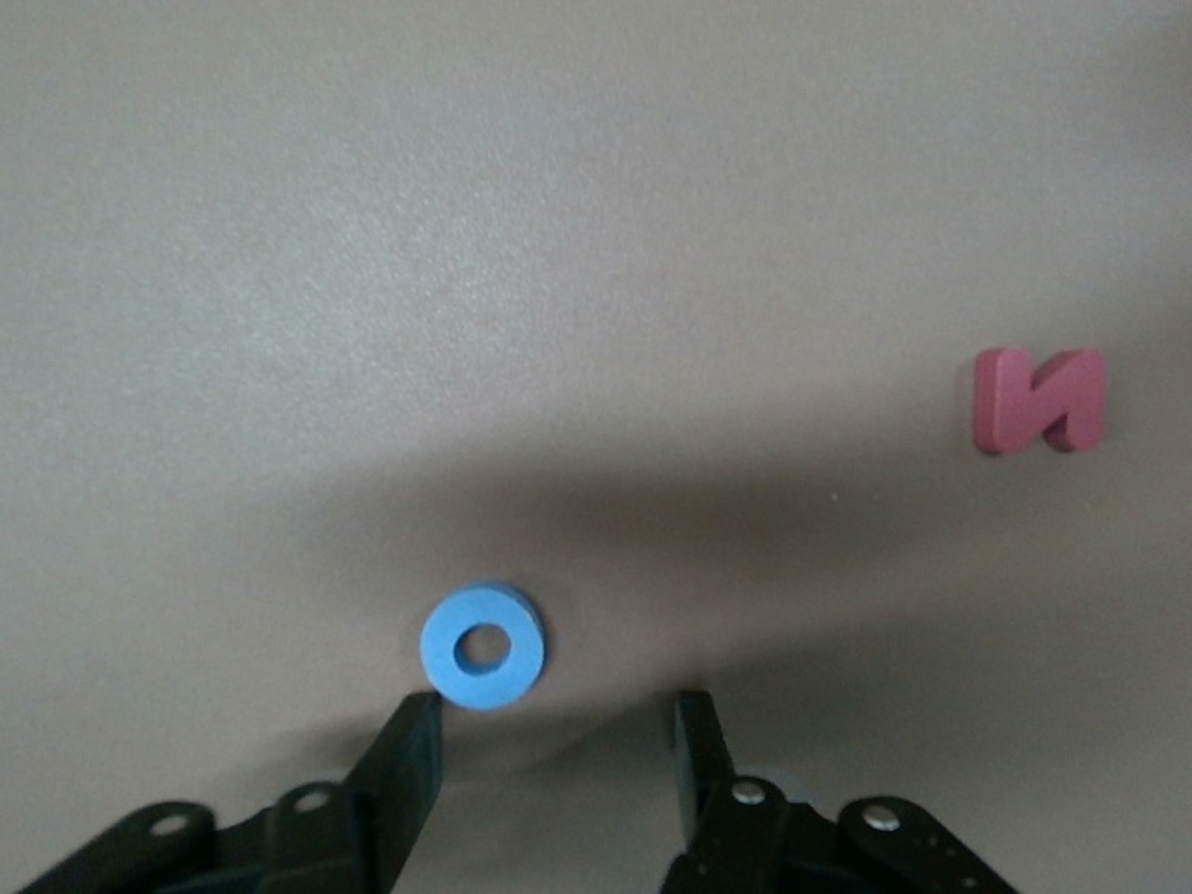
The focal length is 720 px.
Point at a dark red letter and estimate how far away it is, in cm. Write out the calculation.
Location: (1036, 399)
Opposite edges: (973, 402), (1103, 402)
Apparent size = 1103 - 973 = 130 px
True size ≈ 2.7 cm
Depth = focal length · true size / apparent size = 720 · 2.7 / 130 = 15.0 cm
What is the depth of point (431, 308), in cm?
15.1
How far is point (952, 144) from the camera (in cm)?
15.7
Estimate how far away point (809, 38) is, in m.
0.15
